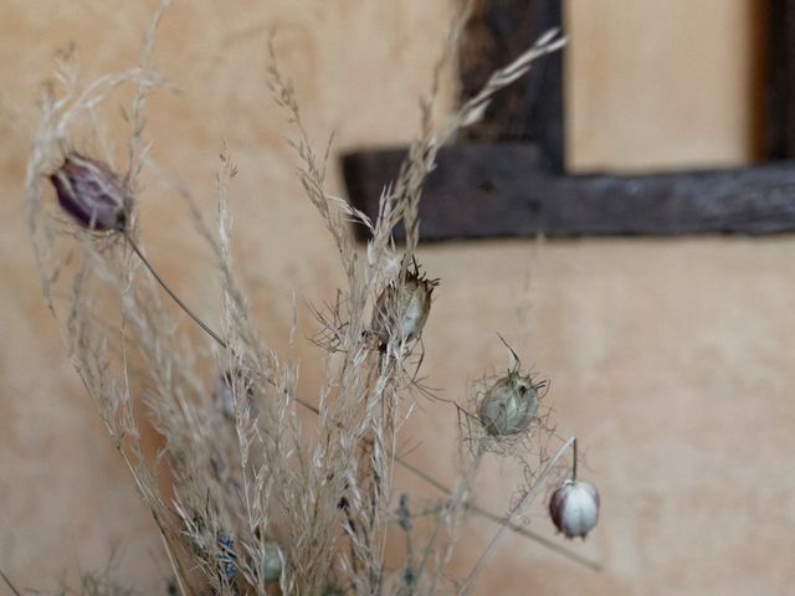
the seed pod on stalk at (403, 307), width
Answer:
1.7 cm
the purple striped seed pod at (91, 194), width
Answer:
1.8 cm
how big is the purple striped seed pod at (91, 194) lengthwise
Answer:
2.7 cm
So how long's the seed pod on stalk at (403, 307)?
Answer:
2.6 cm
